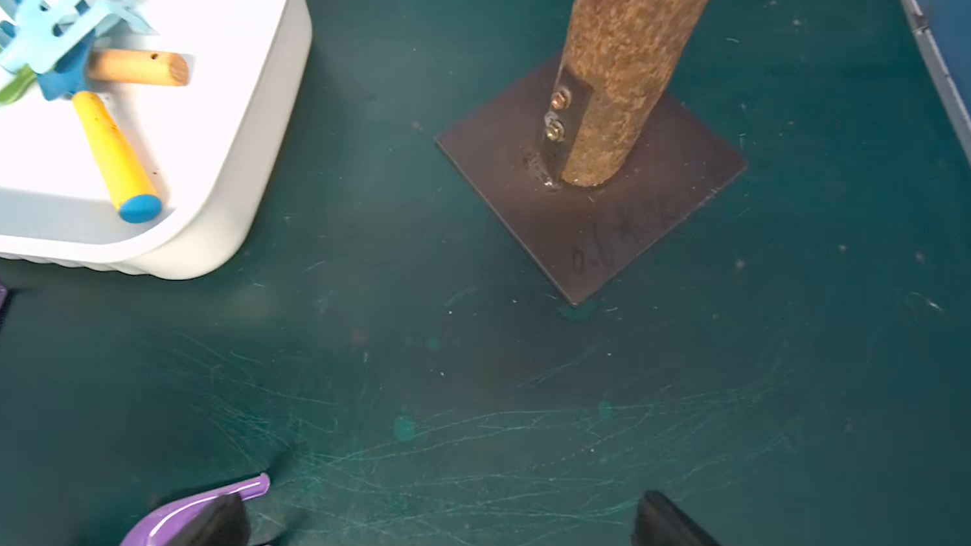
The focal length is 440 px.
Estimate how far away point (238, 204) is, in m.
0.259
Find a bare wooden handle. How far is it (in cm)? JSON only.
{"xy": [140, 67], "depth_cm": 33.8}
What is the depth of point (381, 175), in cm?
30.5
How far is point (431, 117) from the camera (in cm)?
32.0
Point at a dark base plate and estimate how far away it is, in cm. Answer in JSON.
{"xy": [584, 228], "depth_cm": 27.7}
